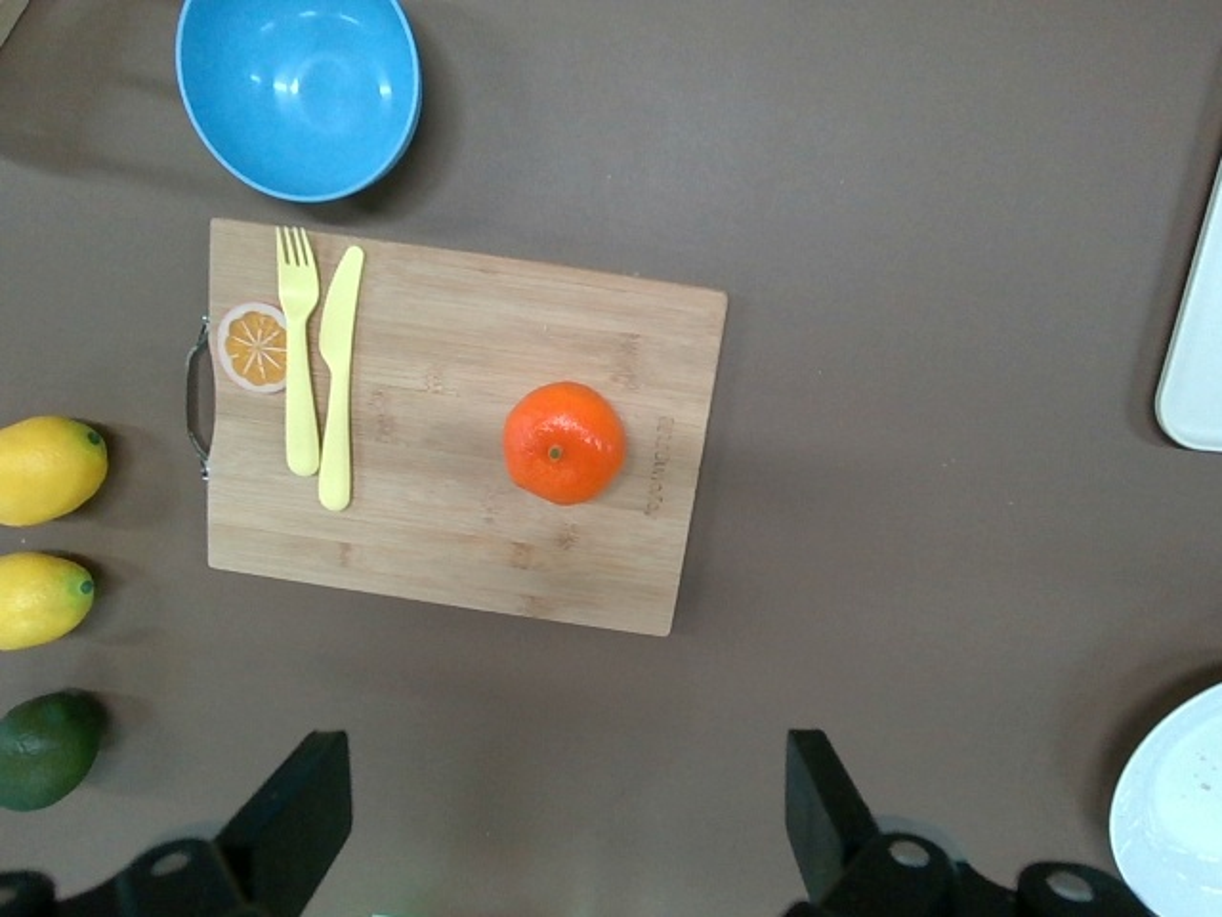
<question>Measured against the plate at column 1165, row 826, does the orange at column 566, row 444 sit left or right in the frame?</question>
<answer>left</answer>
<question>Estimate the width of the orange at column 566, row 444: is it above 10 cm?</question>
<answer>no</answer>
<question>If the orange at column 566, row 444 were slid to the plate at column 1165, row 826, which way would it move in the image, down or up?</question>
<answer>down</answer>
